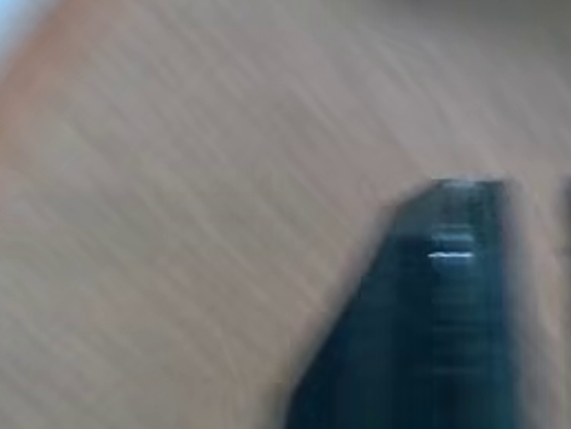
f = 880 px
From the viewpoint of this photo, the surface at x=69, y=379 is 18 centimetres away.
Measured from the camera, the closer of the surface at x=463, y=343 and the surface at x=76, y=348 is the surface at x=463, y=343.
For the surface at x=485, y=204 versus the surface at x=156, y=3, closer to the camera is the surface at x=485, y=204.
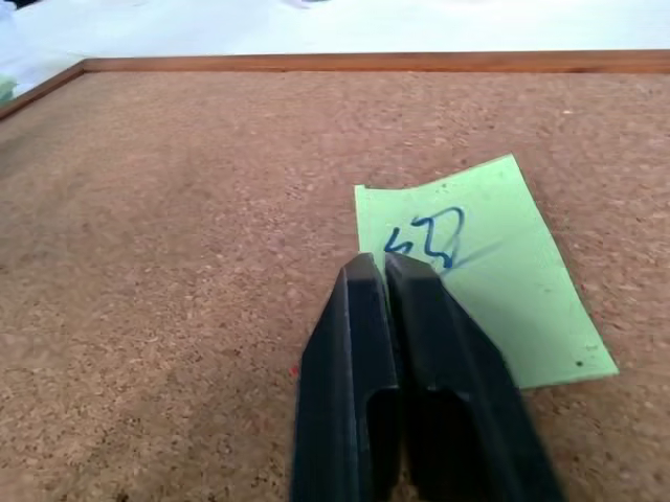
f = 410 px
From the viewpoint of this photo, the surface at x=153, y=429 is 10 centimetres away.
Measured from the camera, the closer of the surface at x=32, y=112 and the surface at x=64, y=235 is the surface at x=64, y=235.
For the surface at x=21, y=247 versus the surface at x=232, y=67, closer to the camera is the surface at x=21, y=247.
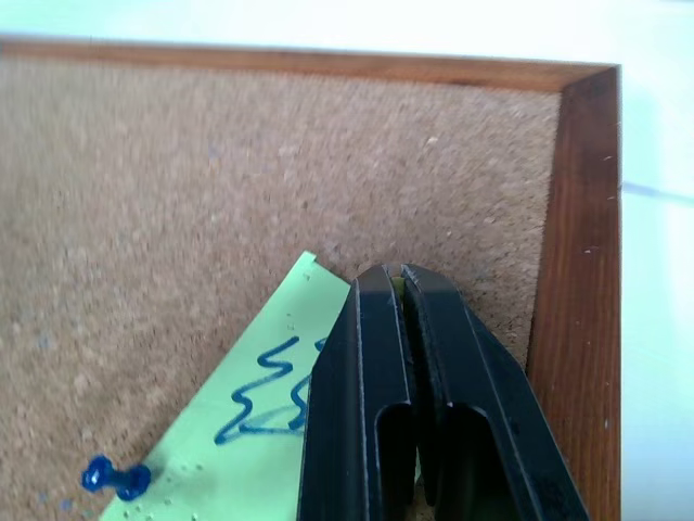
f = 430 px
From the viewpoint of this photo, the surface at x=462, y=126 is 15 centimetres away.
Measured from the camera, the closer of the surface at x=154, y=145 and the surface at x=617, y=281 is the surface at x=617, y=281.
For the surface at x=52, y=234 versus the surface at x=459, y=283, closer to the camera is the surface at x=459, y=283.
